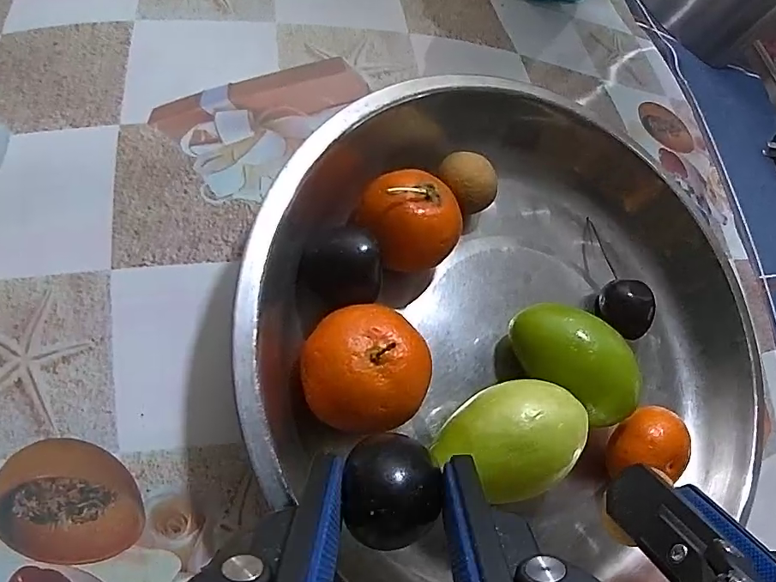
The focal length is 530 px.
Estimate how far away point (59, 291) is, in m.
0.153
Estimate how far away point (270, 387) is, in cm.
14.3
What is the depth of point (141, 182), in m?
0.172
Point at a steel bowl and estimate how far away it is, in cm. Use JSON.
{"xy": [584, 211], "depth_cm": 23.7}
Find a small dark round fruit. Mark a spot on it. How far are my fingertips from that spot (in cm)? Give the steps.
Where the fingertips would meet: pixel (385, 467), depth ≈ 13.1 cm
Small dark round fruit: pixel (394, 486), depth ≈ 11.2 cm
Ahead = object depth − fingertip depth = 11.2 − 13.1 = -1.9 cm
Right of the fingertips ≈ 0.2 cm
Down from the fingertips ≈ -0.1 cm
Straight-line distance = √(ahead² + right² + down²) = √((-1.9)² + 0.2² + (-0.1)²) = 1.9 cm
